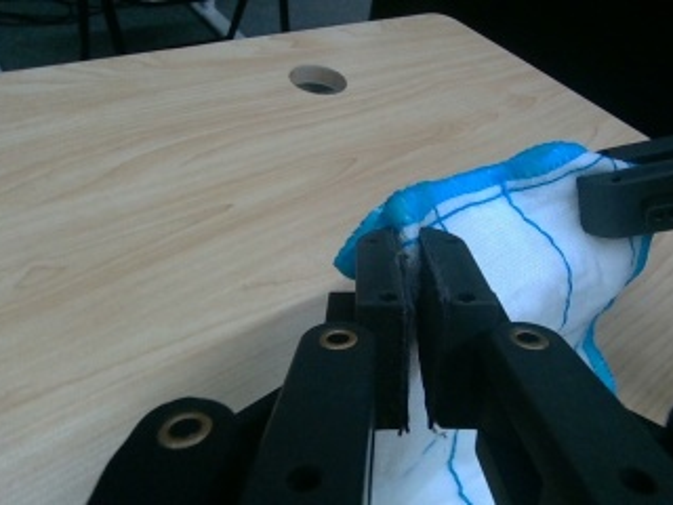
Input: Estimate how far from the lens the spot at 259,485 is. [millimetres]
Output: That's 47 mm.
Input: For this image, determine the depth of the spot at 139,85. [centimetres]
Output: That's 34.3 cm.
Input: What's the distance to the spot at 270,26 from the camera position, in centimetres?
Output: About 146.3 cm from the camera.
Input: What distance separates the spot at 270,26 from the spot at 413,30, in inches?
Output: I get 44.1 in.
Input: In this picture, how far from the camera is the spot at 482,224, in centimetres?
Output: Estimated at 12.8 cm.
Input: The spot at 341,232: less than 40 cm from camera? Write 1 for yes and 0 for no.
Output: 1
